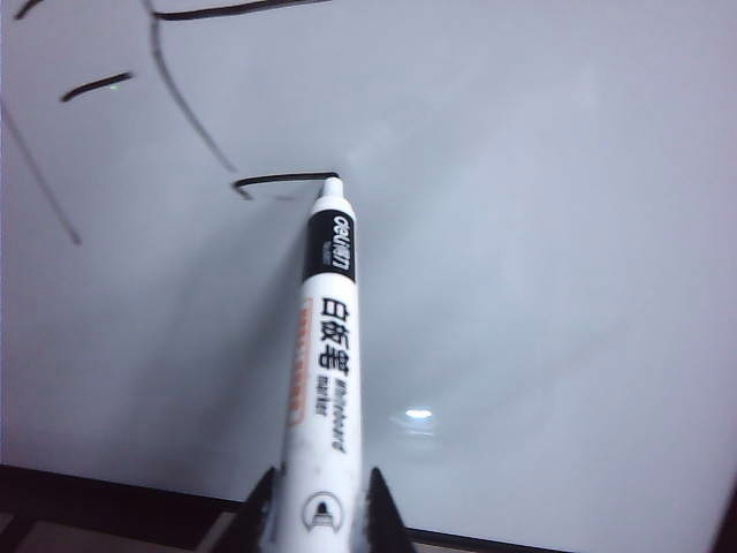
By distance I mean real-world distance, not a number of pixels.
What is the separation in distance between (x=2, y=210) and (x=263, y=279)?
0.12 m

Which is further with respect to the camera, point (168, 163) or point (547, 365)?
point (547, 365)

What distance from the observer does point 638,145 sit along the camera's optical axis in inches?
6.01

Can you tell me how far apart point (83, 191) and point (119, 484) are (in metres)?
0.29

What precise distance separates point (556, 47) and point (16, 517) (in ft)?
1.71

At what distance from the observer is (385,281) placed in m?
0.21

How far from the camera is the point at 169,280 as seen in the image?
0.781 feet

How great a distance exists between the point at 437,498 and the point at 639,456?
0.12 metres

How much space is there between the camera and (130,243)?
228 mm

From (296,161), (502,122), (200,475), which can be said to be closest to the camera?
(502,122)

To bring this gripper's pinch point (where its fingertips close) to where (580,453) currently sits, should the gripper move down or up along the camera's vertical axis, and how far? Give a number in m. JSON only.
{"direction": "down", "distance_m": 0.048}

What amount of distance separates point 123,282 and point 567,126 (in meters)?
0.20

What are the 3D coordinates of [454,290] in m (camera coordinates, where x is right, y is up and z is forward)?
(0.031, -0.006, 0.203)

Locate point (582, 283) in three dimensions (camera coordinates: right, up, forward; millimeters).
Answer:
(74, -3, 188)

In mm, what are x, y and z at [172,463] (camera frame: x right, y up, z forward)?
(-139, -129, 361)

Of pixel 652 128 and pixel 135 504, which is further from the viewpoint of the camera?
pixel 135 504

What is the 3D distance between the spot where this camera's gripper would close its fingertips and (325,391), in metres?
0.02

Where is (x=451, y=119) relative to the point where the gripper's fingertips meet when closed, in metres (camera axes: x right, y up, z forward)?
(0.032, 0.085, 0.064)

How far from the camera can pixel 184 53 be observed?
0.17 metres

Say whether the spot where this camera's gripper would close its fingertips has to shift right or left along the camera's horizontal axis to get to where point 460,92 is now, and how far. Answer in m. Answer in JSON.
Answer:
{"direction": "right", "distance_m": 0.034}

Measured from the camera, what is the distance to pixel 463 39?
0.14 m

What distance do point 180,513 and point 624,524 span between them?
308 mm

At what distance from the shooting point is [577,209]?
0.557 feet

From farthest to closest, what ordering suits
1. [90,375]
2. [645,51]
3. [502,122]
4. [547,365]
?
[90,375] → [547,365] → [502,122] → [645,51]

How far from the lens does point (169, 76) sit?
0.17 m

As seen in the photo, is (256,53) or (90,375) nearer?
(256,53)

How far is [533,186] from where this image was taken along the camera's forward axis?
168mm
